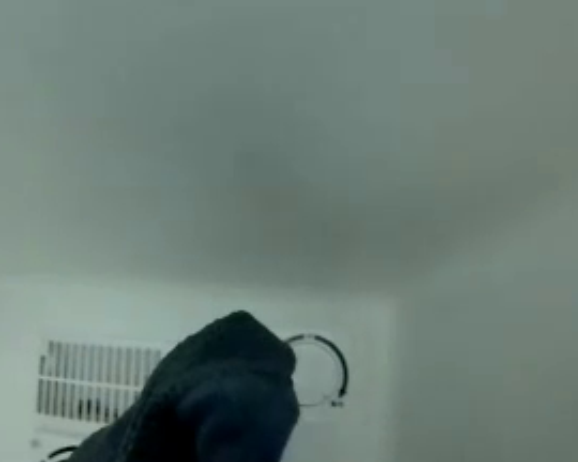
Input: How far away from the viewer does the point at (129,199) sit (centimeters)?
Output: 10 centimeters.
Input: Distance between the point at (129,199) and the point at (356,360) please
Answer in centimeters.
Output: 14 centimeters.
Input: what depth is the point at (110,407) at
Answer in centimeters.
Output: 15 centimeters.
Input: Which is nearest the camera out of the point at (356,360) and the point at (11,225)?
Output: The point at (11,225).
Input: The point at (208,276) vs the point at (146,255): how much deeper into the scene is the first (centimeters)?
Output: 2 centimeters.
